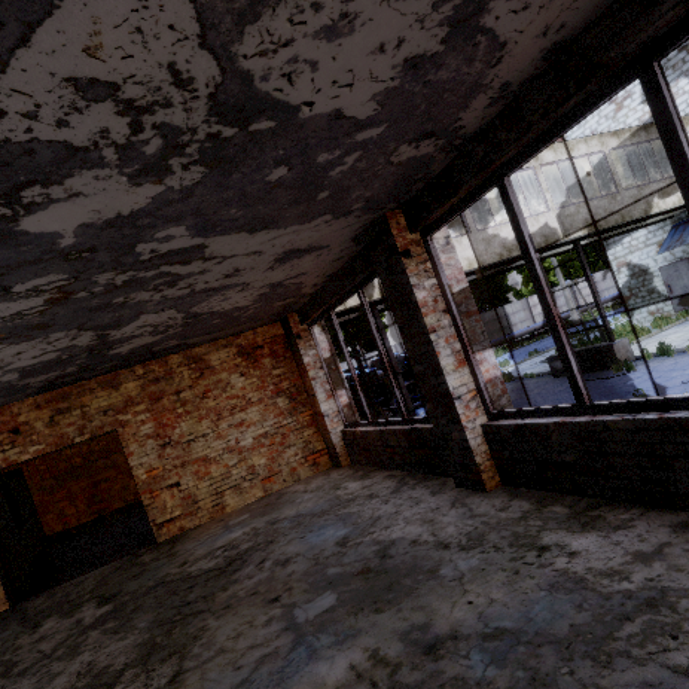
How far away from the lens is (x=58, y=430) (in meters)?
8.13

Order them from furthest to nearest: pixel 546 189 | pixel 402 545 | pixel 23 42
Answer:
pixel 546 189 > pixel 402 545 > pixel 23 42

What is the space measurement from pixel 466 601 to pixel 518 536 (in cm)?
92

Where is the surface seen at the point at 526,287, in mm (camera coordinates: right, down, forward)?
(18402, -5533, 49526)

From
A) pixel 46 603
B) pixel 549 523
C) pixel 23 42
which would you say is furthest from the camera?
pixel 46 603

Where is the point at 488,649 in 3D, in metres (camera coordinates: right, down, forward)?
(0.81, 1.72, 2.58)

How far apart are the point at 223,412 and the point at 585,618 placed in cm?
756

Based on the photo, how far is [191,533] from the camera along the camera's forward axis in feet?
26.7

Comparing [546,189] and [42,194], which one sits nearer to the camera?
[42,194]

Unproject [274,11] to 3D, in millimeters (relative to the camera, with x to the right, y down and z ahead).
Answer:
(-287, -1338, 2015)

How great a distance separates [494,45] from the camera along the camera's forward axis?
288 centimetres

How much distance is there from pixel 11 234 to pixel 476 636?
3.68m

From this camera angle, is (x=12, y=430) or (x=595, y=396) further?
(x=595, y=396)

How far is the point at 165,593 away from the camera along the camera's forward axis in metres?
5.43

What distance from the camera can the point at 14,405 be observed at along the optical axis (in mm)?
7969

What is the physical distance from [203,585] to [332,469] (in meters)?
4.39

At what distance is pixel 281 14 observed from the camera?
205 cm

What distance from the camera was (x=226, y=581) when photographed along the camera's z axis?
16.8 feet

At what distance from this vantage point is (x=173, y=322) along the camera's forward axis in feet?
21.5

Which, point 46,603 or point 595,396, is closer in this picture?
point 46,603

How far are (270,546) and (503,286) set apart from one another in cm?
4592

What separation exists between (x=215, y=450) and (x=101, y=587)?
2959mm

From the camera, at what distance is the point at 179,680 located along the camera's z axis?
3.35 metres
